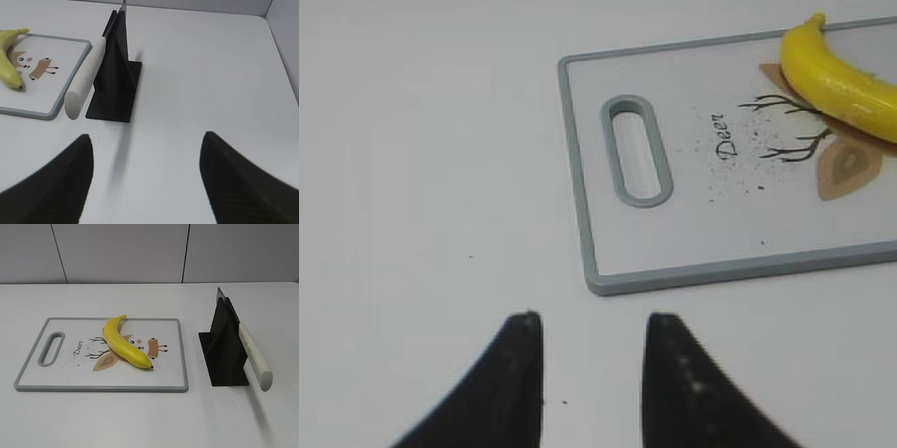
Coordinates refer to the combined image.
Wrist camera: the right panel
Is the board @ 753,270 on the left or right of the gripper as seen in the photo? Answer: right
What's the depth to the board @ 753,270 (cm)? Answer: 40.8cm
